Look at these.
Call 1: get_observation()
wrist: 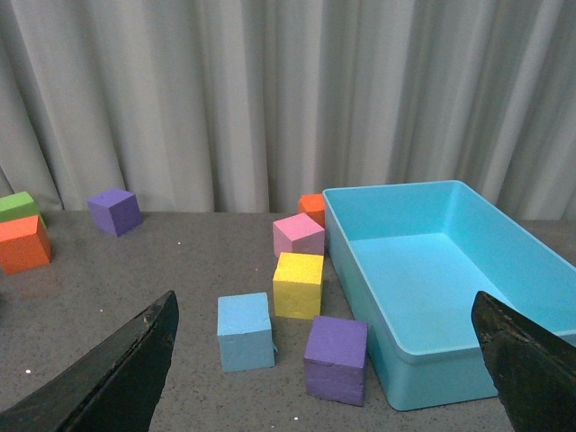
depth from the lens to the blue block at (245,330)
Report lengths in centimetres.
37
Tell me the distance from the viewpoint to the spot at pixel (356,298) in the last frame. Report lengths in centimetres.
44
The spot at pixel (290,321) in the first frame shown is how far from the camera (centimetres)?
46
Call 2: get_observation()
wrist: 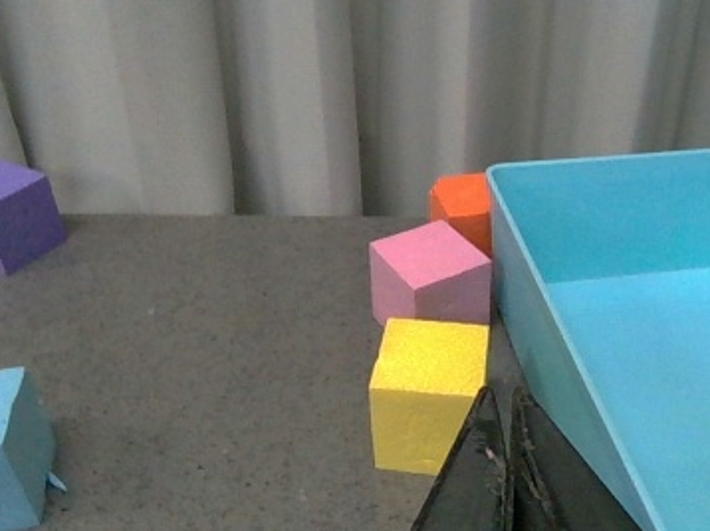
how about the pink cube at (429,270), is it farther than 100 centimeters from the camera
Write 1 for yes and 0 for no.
0
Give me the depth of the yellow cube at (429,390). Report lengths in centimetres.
40
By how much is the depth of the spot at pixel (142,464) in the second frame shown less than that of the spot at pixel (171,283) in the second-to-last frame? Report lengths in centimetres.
7
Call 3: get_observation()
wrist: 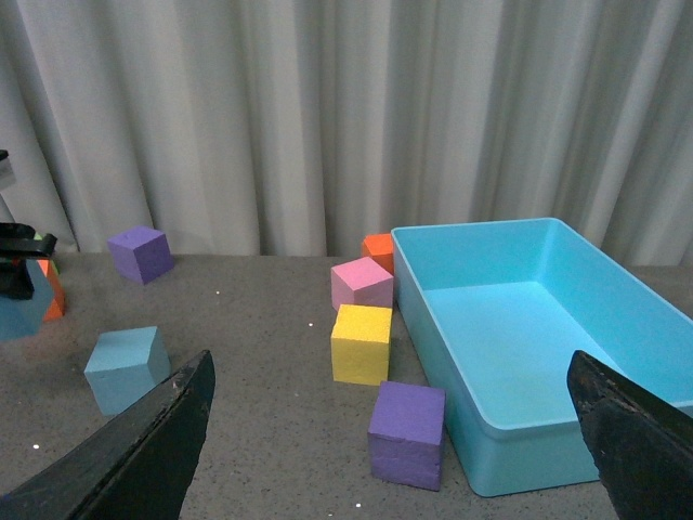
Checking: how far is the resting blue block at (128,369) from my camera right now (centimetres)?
41
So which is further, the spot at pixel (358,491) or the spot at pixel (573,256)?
spot at pixel (573,256)
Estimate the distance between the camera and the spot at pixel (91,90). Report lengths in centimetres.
58
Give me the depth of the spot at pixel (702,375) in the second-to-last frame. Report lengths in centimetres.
49
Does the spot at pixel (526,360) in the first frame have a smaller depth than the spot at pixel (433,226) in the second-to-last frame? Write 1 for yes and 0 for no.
1
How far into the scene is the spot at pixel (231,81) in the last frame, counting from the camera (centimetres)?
59
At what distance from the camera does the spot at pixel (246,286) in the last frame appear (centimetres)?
64
